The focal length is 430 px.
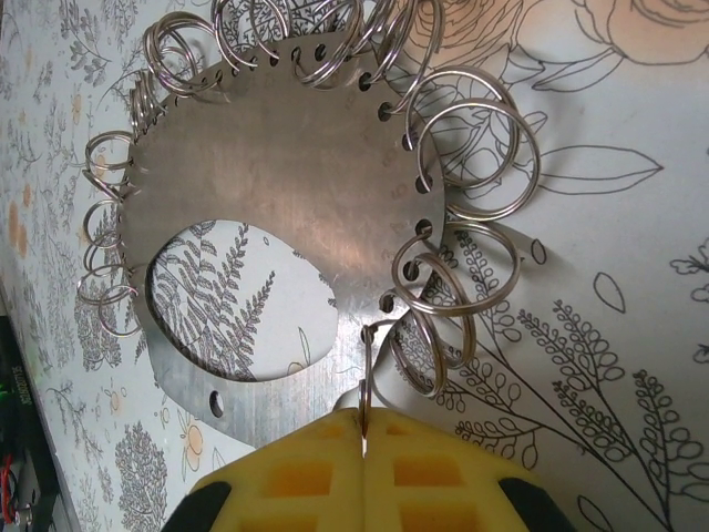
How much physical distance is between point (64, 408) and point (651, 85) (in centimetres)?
33.2

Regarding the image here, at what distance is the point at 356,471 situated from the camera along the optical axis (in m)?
0.066

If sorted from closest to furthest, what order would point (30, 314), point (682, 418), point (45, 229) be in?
point (682, 418) < point (45, 229) < point (30, 314)

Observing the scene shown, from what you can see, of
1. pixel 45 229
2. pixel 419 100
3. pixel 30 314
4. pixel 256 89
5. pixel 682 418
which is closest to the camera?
pixel 682 418

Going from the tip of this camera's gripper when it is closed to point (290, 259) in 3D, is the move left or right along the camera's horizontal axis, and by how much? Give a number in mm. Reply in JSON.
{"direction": "left", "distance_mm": 20}

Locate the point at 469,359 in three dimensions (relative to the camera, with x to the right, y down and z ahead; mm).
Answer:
(22, 18, 85)

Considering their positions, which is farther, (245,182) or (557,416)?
(245,182)

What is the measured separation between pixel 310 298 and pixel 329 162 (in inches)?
1.44

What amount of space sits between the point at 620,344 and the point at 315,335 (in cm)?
7.2

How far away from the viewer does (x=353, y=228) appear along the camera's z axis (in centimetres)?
10.2

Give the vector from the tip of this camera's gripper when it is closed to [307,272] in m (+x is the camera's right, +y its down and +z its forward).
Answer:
(-0.015, -0.034, 0.025)

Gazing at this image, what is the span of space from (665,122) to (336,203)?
0.066 m

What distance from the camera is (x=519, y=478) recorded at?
0.063 metres

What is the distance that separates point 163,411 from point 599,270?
0.171m

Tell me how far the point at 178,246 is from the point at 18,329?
11.67 inches

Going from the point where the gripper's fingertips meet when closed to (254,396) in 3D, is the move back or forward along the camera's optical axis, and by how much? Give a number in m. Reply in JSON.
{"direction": "forward", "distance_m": 0.040}

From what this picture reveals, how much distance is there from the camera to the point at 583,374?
7.2cm

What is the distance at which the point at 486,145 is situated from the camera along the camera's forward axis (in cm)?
8.4

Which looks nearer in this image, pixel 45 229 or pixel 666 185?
pixel 666 185

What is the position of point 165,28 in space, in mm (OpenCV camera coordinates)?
(-70, -87, 157)

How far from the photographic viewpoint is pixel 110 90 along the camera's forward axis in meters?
0.219

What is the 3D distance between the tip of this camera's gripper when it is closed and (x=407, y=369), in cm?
1.6

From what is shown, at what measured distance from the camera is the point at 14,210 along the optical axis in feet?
1.215

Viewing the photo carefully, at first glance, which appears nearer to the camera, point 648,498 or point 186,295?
point 648,498

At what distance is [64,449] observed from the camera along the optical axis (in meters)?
0.272

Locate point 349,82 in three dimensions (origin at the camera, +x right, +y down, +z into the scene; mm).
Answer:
(-2, -43, 101)

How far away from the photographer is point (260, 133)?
12.4 centimetres
